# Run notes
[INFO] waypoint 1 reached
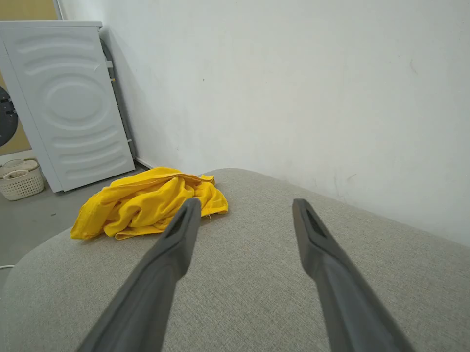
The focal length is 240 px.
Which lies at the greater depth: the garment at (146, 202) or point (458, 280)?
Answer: garment at (146, 202)
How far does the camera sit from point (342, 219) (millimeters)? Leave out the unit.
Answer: 376
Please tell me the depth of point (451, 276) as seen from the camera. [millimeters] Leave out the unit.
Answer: 255
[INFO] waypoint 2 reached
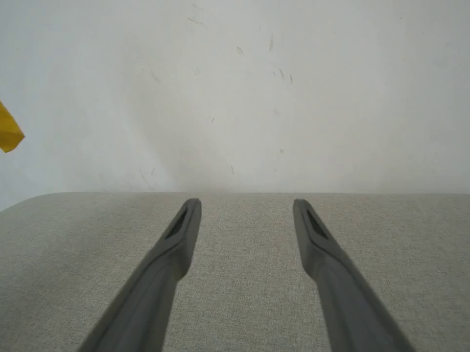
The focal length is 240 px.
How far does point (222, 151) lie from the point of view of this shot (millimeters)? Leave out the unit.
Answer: 585
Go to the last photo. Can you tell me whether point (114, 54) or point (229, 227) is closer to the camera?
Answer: point (229, 227)
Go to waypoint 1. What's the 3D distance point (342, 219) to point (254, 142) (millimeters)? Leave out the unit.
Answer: 434
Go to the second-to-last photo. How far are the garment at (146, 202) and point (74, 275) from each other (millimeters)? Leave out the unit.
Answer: 132
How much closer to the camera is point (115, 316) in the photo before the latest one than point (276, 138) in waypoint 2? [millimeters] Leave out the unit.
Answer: 477
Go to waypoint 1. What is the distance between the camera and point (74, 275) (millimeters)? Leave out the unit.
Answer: 330
